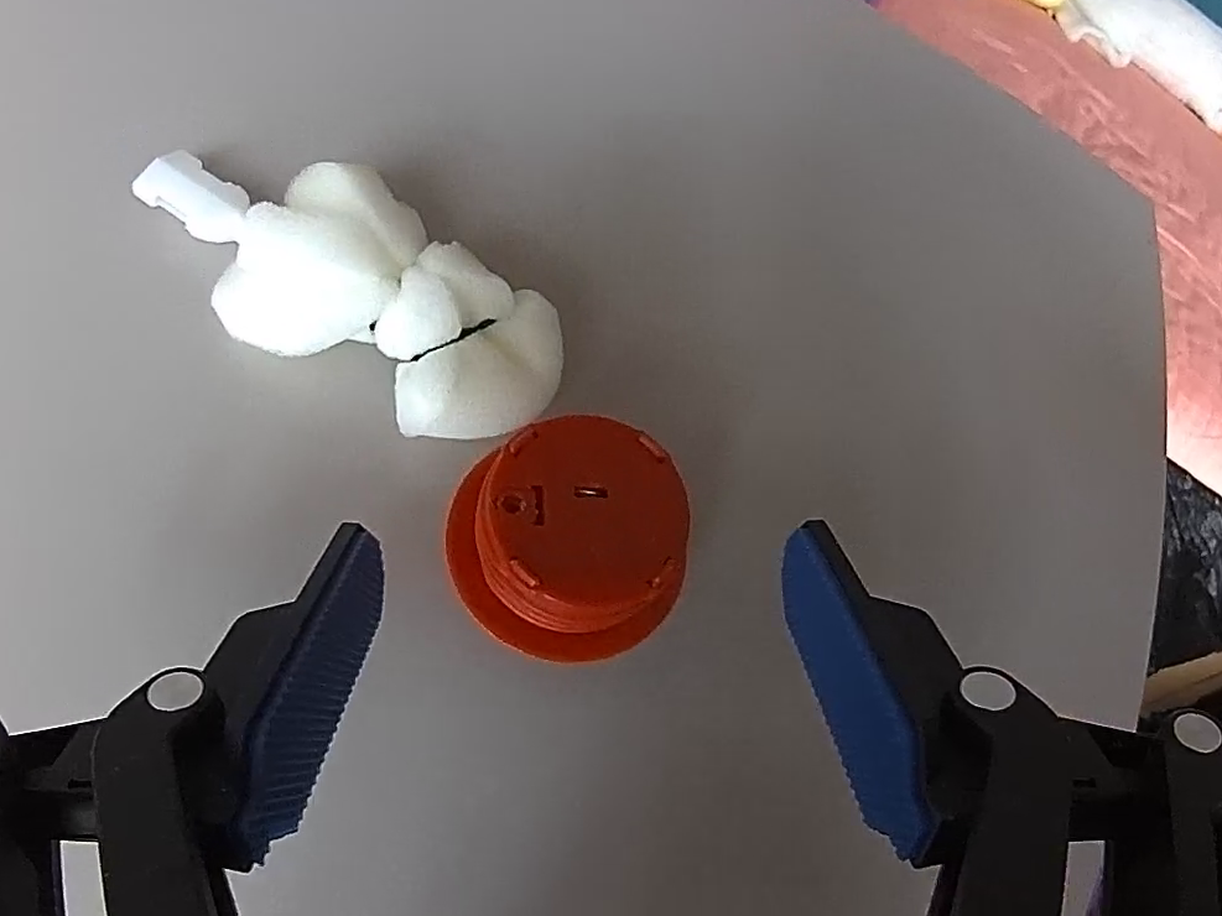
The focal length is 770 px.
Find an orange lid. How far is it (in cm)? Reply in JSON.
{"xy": [566, 530], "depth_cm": 12.1}
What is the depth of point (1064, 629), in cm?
16.5
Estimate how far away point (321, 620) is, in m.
0.089
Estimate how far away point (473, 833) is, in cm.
11.8
